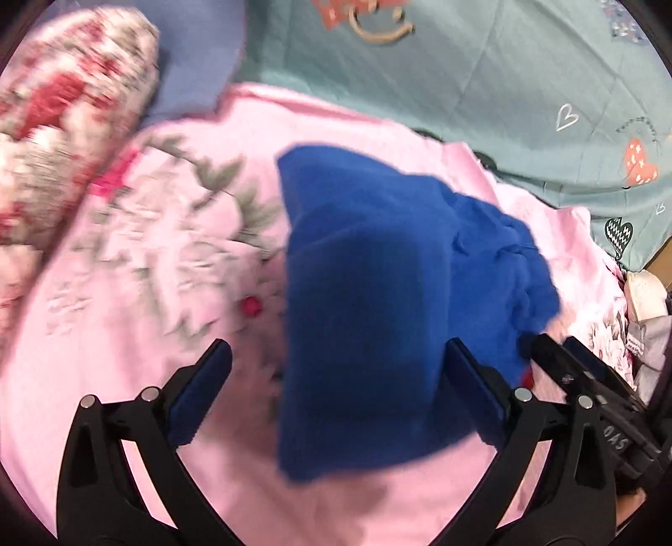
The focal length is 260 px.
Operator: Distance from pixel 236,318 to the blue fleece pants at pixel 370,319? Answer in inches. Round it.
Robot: Roughly 3 in
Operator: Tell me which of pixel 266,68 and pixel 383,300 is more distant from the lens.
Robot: Pixel 266,68
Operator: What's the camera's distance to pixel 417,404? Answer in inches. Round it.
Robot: Roughly 4 in
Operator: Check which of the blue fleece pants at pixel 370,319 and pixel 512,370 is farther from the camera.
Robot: Pixel 512,370
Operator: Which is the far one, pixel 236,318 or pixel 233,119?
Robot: Pixel 233,119
